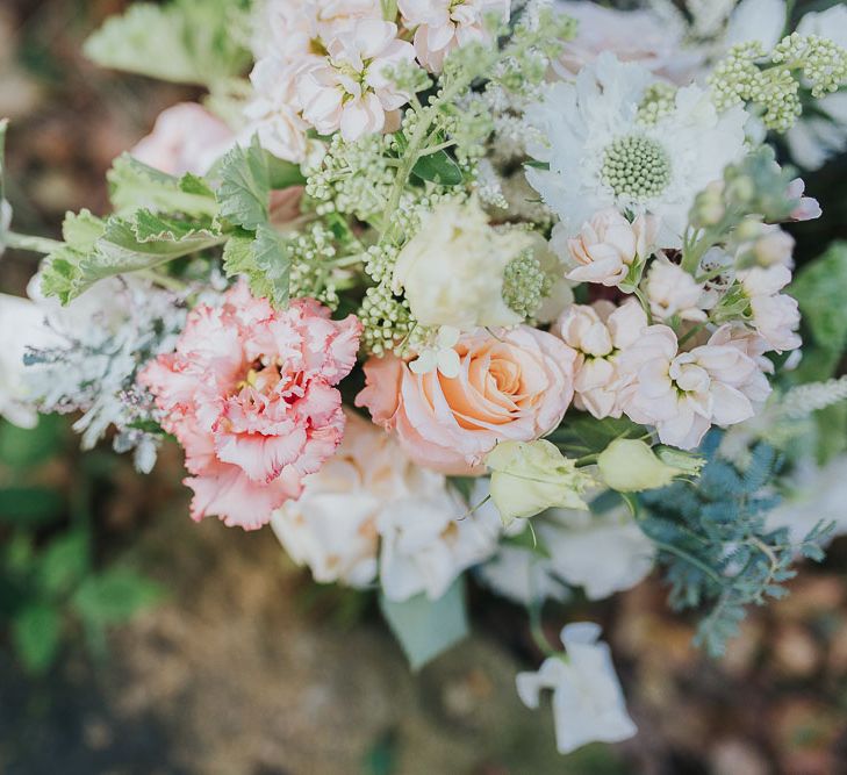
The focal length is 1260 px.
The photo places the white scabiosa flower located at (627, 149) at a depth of 40 cm.
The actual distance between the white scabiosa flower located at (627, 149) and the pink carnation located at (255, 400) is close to 14 cm.
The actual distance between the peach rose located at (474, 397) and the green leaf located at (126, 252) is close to 12 cm.
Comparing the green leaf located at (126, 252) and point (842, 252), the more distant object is point (842, 252).
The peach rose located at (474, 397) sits 38 cm from the camera.
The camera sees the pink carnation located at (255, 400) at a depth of 38 cm.
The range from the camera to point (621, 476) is 37 cm.
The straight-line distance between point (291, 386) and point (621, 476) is 10 cm.
